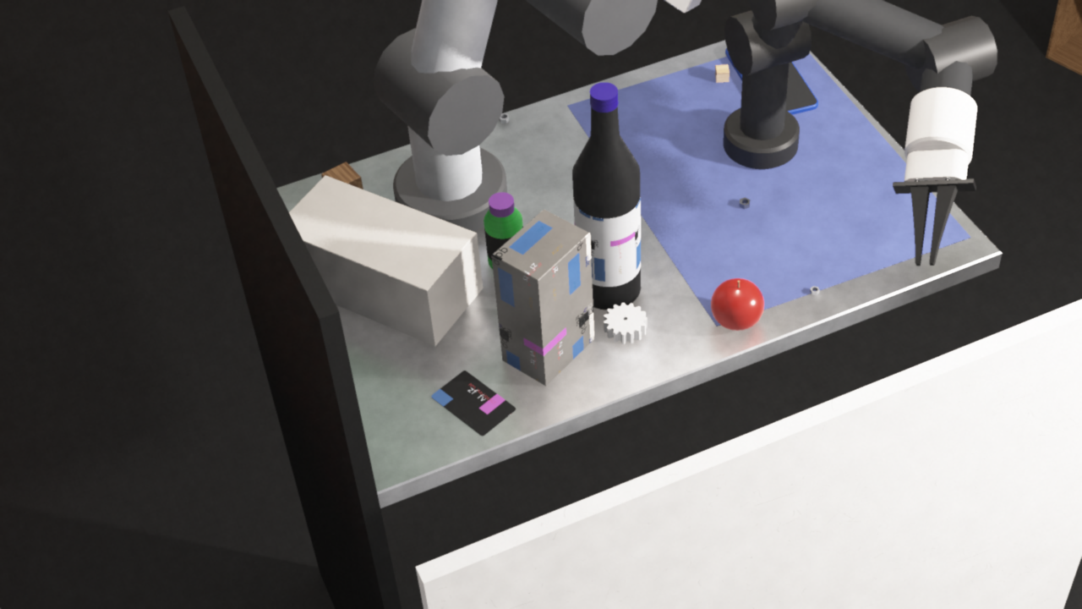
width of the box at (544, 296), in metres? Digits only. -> 0.11
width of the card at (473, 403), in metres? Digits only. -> 0.05
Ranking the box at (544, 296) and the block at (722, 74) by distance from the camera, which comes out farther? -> block
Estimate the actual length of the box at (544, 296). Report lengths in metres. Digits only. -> 0.20
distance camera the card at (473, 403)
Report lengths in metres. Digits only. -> 1.80
